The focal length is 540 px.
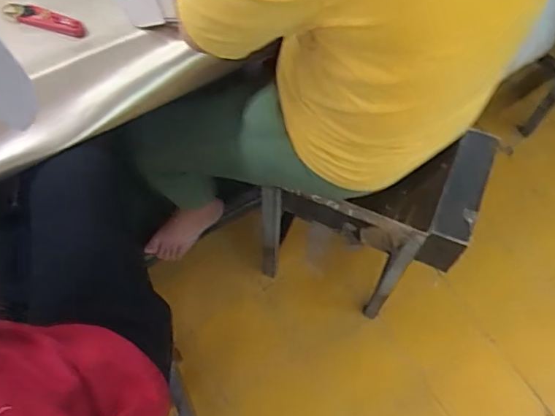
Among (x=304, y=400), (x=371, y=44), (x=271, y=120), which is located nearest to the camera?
(x=371, y=44)

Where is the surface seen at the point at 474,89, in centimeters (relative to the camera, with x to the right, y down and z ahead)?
(24.8, -14.9, 67.6)

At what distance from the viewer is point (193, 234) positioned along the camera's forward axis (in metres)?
1.23

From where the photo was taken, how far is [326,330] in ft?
4.14

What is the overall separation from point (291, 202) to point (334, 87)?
37.5 cm

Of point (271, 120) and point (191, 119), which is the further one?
point (191, 119)

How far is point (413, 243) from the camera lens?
88.0 cm

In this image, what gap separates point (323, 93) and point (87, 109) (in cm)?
30.5

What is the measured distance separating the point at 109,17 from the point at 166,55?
0.09 metres

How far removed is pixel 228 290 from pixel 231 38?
2.547 feet

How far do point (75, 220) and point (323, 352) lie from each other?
62.7 centimetres

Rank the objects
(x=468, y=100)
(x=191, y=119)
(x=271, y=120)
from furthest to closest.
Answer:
(x=191, y=119) → (x=271, y=120) → (x=468, y=100)

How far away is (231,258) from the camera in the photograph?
1291 millimetres

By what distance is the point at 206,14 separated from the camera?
1.944 feet

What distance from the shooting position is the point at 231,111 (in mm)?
896

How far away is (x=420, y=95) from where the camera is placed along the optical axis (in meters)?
0.61

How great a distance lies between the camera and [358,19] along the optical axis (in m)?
0.52

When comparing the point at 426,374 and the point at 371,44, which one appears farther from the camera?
the point at 426,374

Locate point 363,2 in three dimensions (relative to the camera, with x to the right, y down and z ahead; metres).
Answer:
(0.081, -0.193, 0.504)

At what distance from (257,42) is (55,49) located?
0.28m

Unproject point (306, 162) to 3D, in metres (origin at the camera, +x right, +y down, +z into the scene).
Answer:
(0.042, -0.066, 0.783)

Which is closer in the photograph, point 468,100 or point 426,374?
point 468,100

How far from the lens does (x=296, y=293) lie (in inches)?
50.47
